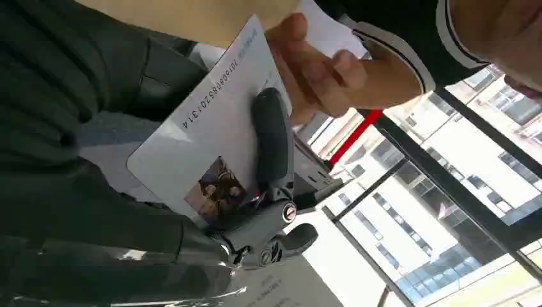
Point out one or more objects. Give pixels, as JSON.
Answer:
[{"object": "card", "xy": [210, 134]}]

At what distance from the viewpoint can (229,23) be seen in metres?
0.49

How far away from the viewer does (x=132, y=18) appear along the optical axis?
0.38 meters

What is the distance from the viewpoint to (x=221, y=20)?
47.7 centimetres

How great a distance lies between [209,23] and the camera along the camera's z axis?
464mm

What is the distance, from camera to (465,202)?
8.745 feet
